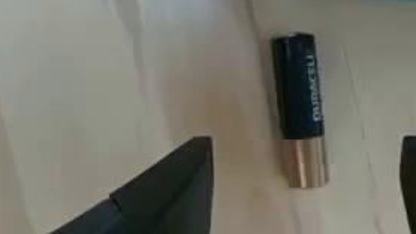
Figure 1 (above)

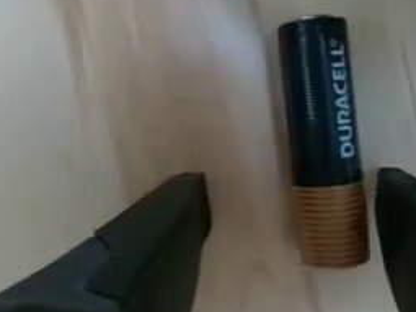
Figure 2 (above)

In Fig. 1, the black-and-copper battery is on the right.
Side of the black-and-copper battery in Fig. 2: right.
